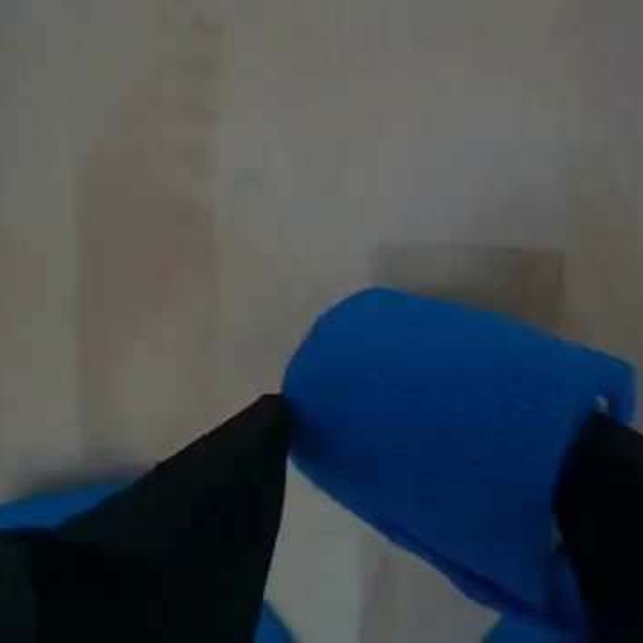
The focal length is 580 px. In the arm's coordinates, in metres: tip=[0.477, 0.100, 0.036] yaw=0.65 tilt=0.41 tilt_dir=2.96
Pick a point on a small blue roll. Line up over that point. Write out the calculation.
Small blue roll: pixel (443, 398)
Going straight down, the gripper lands at: (409, 420)
Gap right in the picture ≈ 0.008 m
Gap up in the picture ≈ 0.007 m
Picture right, in the arm's axes = (cos(yaw), sin(yaw)) = (cos(0.65), sin(0.65)) = (0.796, 0.605)
Picture up, in the arm's axes = (-sin(yaw), cos(yaw)) = (-0.605, 0.796)
Move = gap right · picture right + gap up · picture up = 0.008 · (0.796, 0.605) + 0.007 · (-0.605, 0.796) = (0.002, 0.010) m
Target = tip + move = (0.477, 0.100) + (0.002, 0.010) = (0.479, 0.110) m
Distance to move = √(0.002² + 0.010²) = 0.010 m
Lined up before moving (within 0.02 m)? 0.010 < 0.02, so yes
